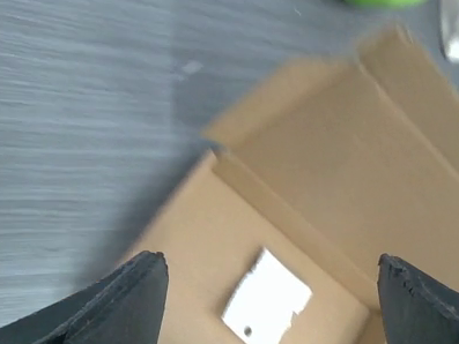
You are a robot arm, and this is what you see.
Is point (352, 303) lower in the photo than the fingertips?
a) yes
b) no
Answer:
a
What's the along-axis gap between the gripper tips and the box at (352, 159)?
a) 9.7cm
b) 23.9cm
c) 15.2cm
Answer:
a
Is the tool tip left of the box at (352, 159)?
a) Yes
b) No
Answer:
a
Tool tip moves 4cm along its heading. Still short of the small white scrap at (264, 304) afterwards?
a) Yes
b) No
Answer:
a
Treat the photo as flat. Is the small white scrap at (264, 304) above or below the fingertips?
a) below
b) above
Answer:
a
